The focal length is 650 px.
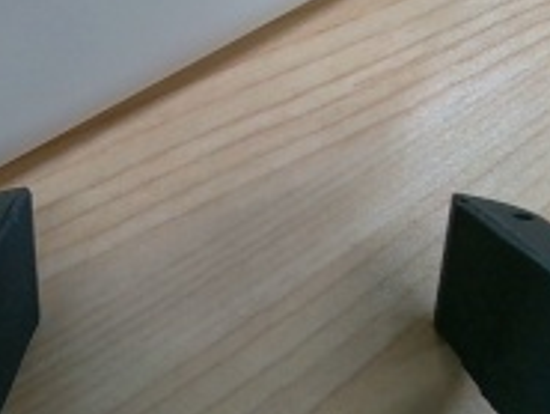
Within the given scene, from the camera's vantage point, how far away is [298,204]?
120 millimetres

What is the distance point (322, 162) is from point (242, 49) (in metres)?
0.031

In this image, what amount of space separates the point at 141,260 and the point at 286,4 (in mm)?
58

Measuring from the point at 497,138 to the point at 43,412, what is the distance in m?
0.098

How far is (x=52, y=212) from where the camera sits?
112 millimetres

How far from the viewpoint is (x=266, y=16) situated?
126mm

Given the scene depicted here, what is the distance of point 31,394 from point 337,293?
5.3 centimetres

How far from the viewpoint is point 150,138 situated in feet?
0.402

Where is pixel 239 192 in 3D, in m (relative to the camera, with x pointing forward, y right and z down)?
(0.119, -0.007, -0.003)

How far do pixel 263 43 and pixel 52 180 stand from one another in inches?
2.11

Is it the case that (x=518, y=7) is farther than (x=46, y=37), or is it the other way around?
(x=518, y=7)

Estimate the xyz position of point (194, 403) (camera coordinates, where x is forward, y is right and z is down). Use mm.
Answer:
(100, -13, 30)

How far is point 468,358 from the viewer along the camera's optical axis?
0.330ft

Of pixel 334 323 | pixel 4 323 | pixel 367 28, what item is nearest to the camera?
pixel 4 323

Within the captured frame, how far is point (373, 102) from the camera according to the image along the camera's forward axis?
13.4 centimetres

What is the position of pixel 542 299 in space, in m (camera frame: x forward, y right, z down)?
(0.077, 0.029, 0.010)

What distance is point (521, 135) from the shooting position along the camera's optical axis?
134 mm

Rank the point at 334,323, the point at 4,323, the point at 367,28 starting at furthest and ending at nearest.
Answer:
the point at 367,28 → the point at 334,323 → the point at 4,323

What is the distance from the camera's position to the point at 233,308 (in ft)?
0.355

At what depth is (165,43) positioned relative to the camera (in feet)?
0.370

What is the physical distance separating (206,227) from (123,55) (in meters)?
0.033

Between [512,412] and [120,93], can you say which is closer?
[512,412]

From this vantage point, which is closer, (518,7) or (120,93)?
(120,93)
